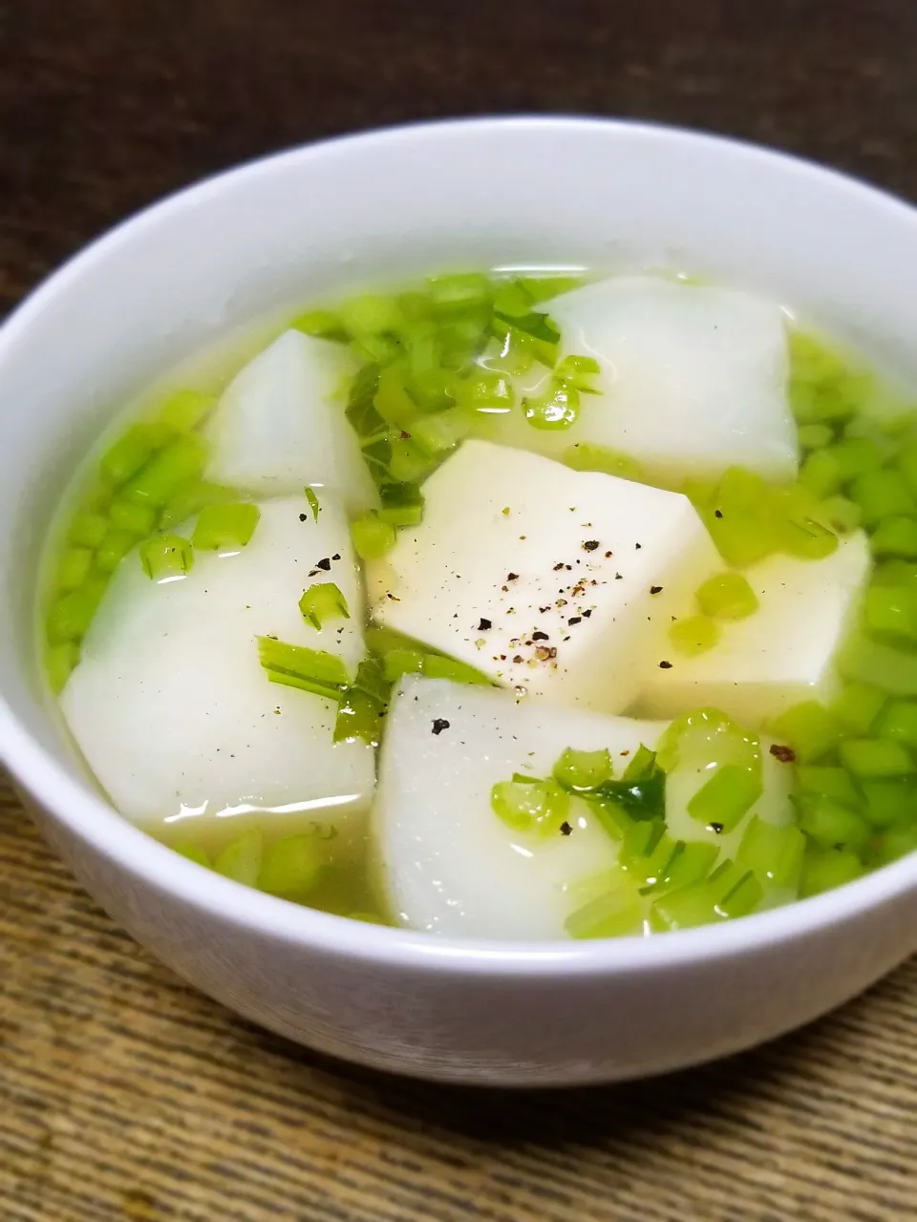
**gripper aperture needed for the white tofu cube near (x=546, y=573) (cm)? No need to be exact.**
The span of the white tofu cube near (x=546, y=573) from edge to edge is 3 cm.

